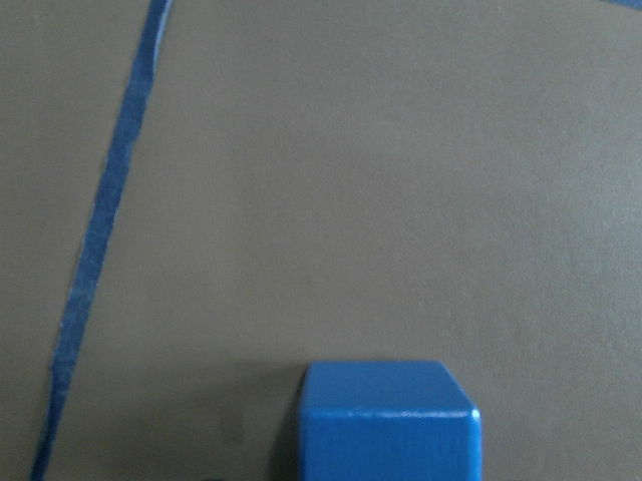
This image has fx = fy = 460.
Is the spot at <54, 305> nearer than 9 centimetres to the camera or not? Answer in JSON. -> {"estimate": false}
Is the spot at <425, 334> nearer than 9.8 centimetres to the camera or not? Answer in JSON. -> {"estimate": false}
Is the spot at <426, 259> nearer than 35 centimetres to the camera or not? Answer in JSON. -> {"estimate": true}
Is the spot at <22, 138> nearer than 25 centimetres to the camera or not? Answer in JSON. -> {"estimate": true}
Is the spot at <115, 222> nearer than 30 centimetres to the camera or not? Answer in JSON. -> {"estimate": true}
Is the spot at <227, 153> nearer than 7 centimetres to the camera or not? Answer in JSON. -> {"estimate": false}
